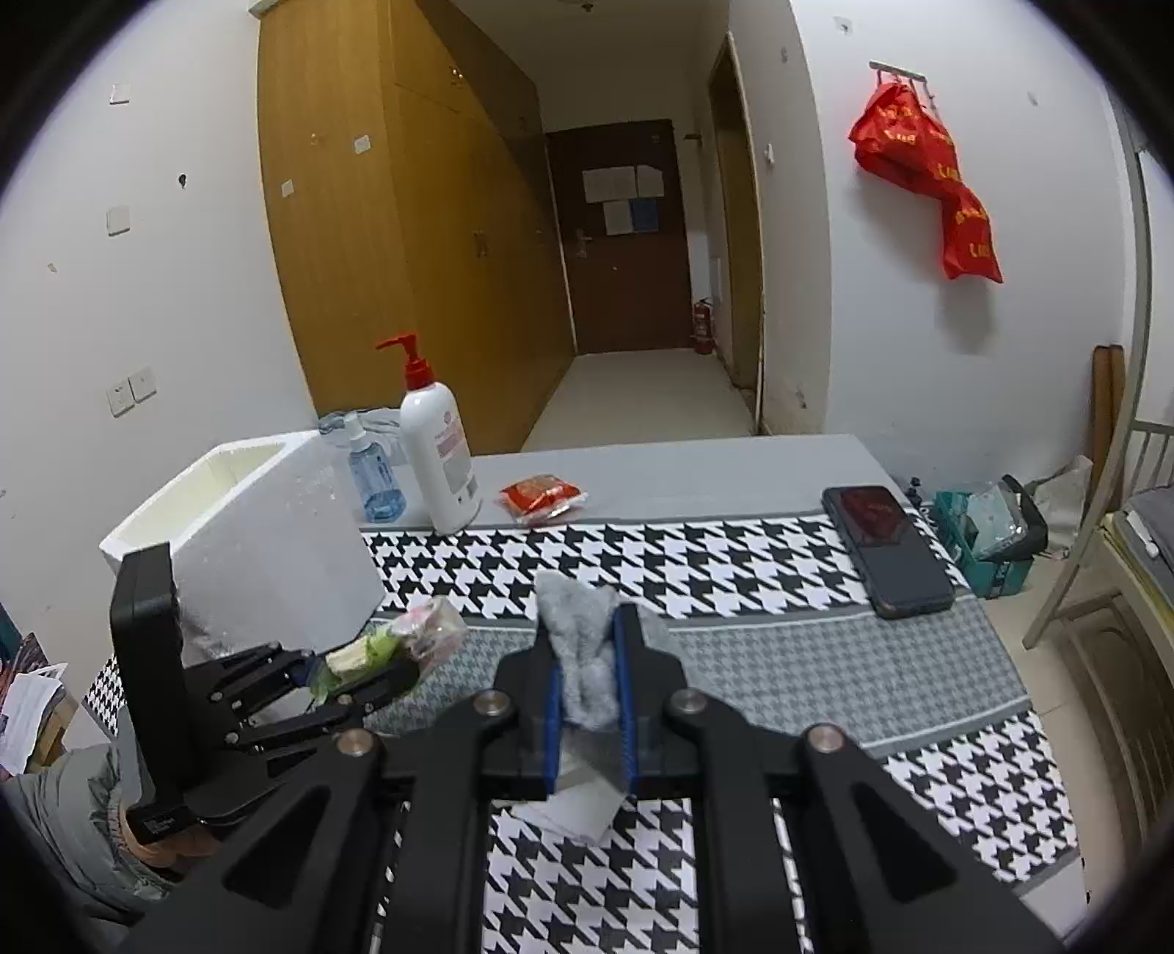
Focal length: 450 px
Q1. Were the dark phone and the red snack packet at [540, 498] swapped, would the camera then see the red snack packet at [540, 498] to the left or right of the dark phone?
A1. Right

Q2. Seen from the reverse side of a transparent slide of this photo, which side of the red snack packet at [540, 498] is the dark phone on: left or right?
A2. Left

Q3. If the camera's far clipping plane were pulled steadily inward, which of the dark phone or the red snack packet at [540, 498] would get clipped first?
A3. The red snack packet

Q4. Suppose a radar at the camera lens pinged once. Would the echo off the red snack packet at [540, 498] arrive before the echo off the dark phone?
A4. No

